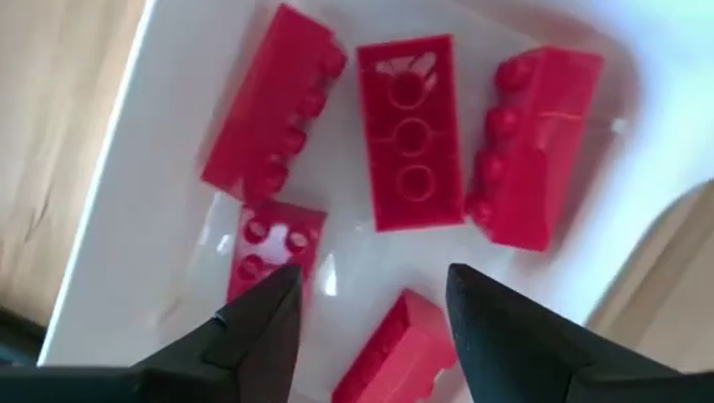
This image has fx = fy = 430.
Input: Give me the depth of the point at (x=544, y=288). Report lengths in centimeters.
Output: Approximately 15.5 cm
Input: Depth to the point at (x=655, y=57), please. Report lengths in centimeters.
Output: Approximately 12.8 cm
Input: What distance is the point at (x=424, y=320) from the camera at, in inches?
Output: Approximately 6.4 in
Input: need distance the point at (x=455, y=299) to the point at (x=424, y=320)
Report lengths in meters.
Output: Approximately 0.068 m
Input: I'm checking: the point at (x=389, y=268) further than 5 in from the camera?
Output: Yes
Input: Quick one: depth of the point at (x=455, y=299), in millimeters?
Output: Approximately 99 mm
